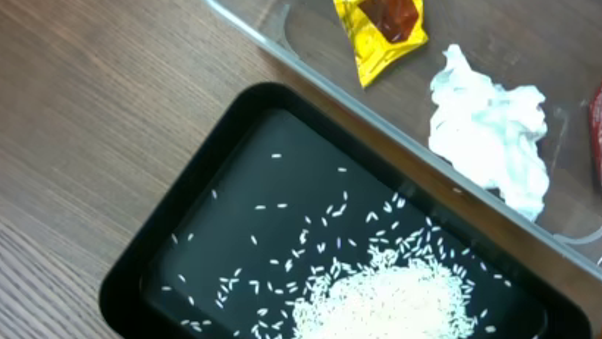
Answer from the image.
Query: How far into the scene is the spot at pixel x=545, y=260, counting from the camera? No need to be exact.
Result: 32 cm
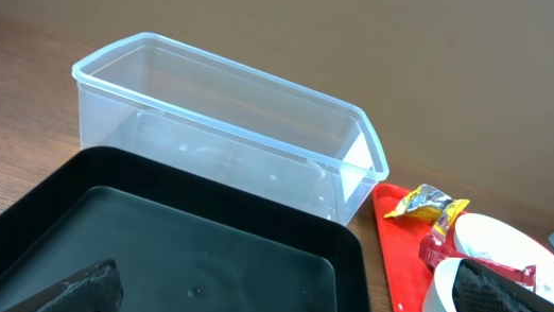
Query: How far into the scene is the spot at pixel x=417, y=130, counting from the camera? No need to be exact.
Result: 60 cm
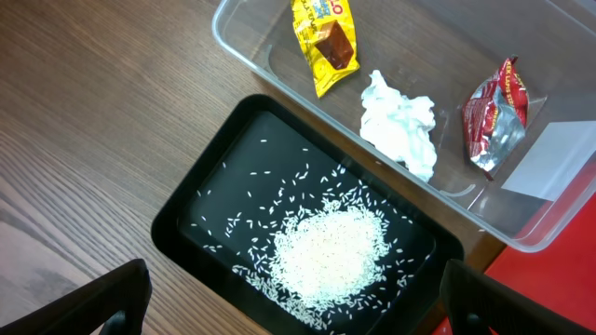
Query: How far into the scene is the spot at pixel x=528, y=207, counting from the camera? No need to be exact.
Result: 27 cm
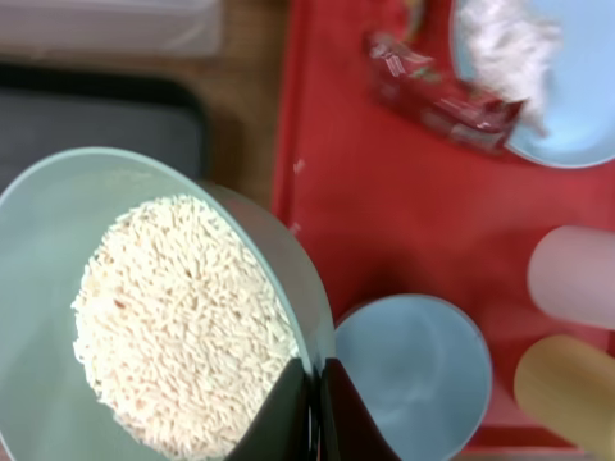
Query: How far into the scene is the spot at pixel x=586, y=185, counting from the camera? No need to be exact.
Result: 32 cm
